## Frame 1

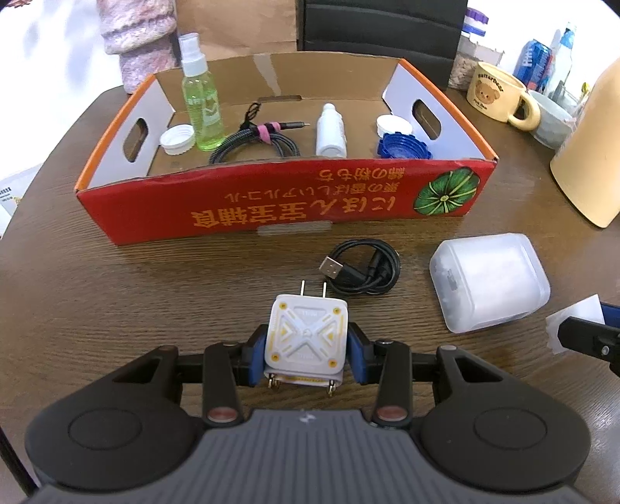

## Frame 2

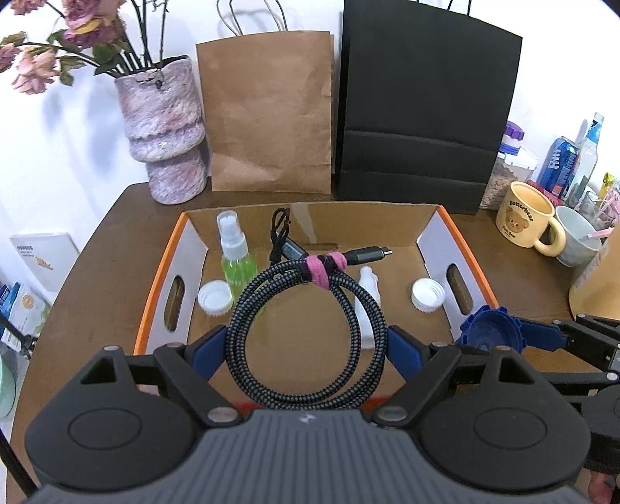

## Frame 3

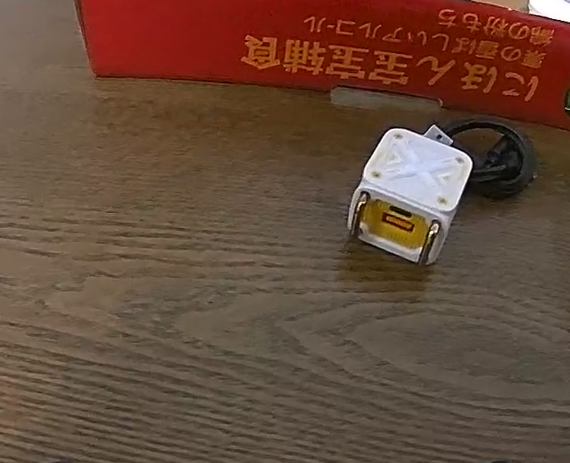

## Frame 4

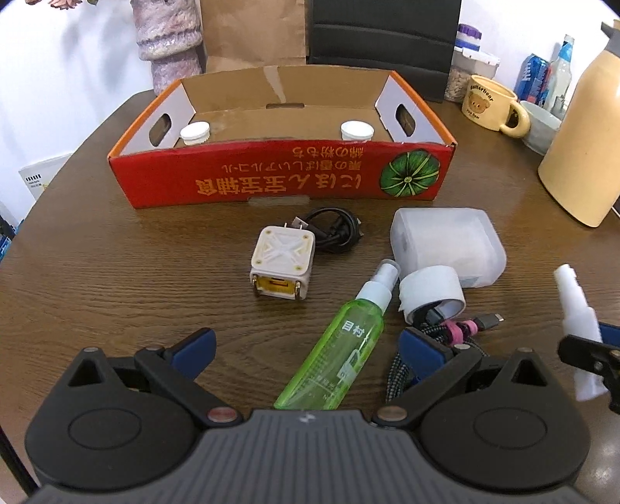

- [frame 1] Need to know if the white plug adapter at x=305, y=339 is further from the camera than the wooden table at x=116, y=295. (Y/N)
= N
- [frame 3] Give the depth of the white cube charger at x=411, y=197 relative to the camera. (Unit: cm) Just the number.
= 23.3
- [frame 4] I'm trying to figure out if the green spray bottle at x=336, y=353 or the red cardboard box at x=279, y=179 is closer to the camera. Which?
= green spray bottle
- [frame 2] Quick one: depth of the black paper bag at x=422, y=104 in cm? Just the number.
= 33.4
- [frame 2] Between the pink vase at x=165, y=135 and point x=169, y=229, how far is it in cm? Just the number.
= 14.6
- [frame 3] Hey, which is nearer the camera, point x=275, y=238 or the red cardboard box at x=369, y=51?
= point x=275, y=238
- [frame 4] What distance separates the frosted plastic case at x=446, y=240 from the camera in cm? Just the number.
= 20.0
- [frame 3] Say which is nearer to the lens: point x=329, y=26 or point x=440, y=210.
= point x=440, y=210
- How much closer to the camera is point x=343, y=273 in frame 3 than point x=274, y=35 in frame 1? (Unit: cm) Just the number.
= 11.6
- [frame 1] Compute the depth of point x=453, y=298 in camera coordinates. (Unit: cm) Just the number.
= 17.6
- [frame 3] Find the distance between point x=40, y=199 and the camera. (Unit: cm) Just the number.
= 26.9
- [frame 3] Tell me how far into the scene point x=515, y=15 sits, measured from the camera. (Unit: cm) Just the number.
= 27.3
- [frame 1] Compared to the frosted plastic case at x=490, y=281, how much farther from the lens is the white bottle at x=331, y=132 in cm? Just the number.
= 9.4
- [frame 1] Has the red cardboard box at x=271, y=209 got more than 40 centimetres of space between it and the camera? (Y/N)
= N
